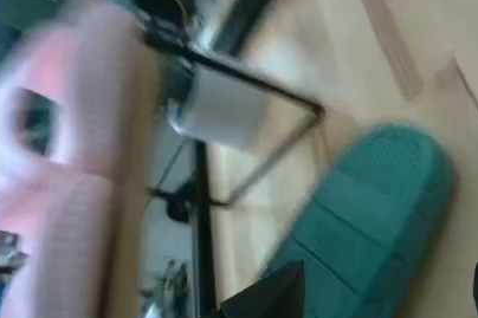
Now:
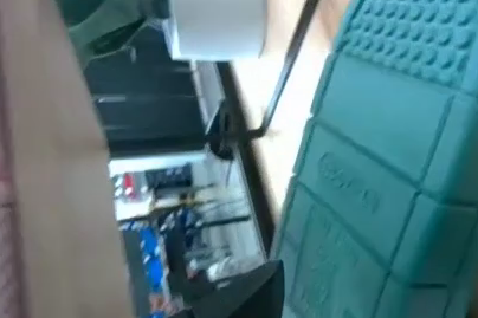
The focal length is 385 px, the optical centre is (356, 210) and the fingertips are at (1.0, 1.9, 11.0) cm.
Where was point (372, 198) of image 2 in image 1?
[347, 249]
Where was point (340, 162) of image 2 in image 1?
[329, 228]
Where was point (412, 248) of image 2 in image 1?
[370, 277]
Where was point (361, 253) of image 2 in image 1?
[336, 281]
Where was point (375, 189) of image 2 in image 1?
[350, 245]
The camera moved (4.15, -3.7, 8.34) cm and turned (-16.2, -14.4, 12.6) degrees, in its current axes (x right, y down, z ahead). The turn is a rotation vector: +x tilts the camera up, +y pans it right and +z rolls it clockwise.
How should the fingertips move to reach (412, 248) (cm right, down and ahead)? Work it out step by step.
Same point in image 1: (370, 277)
Lens distortion: small
Corrected for the turn = (370, 277) rotated by (16.2, 14.4, -12.6) degrees = (472, 152)
Parallax in y = 152 − 248 = -96 px
Pixels from centre = 152 − 210 = -58 px
Depth = (focal length × move down − pixels from centre × move ahead) / parallax = (385 × (-3.7) − (-58) × 8.34) / (-96) = (-1424.5 − (-483.72)) / (-96) = -940.78 / (-96) = 9.8 cm
Right of the camera = (x − centre x) × depth / focal length = (412 − 356) × 9.8 / 385 = 1.4 cm
Down from the camera = (y − centre y) × depth / focal length = (248 − 210) × 9.8 / 385 = 1.0 cm
From the fingertips = (right, down, depth) − fingertips = (1.4, 1.0, 9.8) − (1.0, 1.9, 11.0) = (0.4, -0.9, -1.2) cm
Between the fingers? maybe
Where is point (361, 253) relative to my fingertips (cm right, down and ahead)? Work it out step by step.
Same point in image 1: (336, 281)
Lens distortion: small
Corrected for the turn = (336, 281) rotated by (16.2, 14.4, -12.6) degrees = (437, 164)
Parallax in y = 164 − 253 = -89 px
Pixels from centre = 164 − 210 = -46 px
Depth = (focal length × move down − pixels from centre × move ahead) / parallax = (385 × (-3.7) − (-46) × 8.34) / (-89) = (-1424.5 − (-383.64)) / (-89) = -1040.86 / (-89) = 11.7 cm
Right of the camera = (x − centre x) × depth / focal length = (361 − 356) × 11.7 / 385 = 0.2 cm
Down from the camera = (y − centre y) × depth / focal length = (253 − 210) × 11.7 / 385 = 1.3 cm
From the fingertips = (right, down, depth) − fingertips = (0.2, 1.3, 11.7) − (1.0, 1.9, 11.0) = (-0.8, -0.6, 0.7) cm
Between the fingers? maybe
